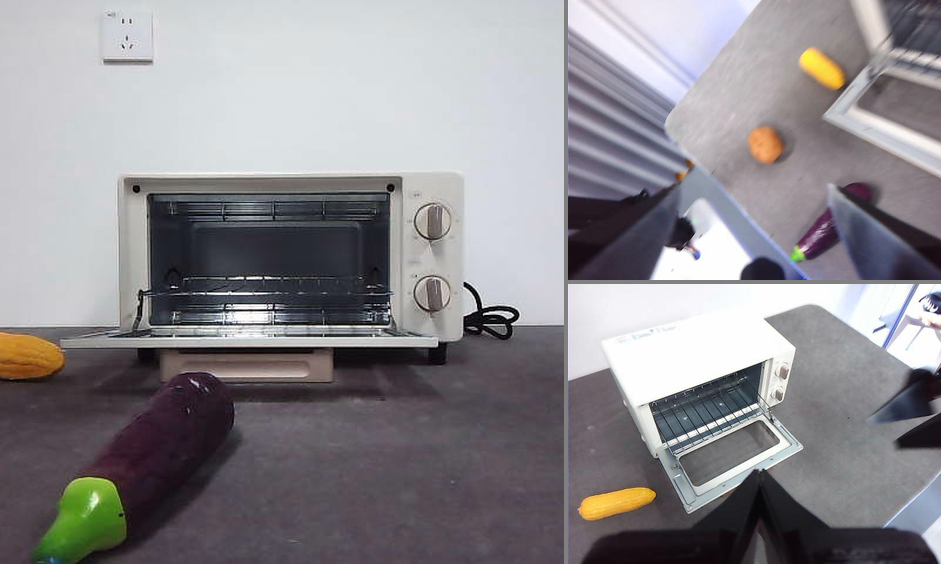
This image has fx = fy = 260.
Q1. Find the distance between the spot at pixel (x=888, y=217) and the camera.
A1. About 9.7 cm

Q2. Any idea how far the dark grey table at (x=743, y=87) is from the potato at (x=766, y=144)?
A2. About 24.9 cm

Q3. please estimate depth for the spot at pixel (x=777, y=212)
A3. About 48.8 cm

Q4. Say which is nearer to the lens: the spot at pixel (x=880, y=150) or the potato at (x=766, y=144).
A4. The spot at pixel (x=880, y=150)

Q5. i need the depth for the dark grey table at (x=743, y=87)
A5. About 70.5 cm

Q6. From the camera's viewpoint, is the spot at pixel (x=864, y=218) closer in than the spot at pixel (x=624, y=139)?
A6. Yes

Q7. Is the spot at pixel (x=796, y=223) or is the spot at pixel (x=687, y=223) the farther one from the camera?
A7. The spot at pixel (x=687, y=223)

